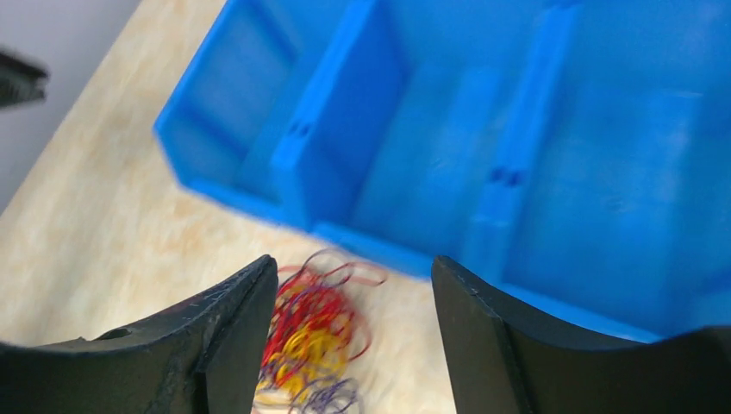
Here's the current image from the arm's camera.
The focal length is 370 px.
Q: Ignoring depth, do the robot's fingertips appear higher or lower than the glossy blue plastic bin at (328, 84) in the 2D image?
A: lower
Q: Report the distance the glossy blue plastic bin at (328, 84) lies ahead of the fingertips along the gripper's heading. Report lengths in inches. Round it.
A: approx. 7 in
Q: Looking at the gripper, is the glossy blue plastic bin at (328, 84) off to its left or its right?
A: left
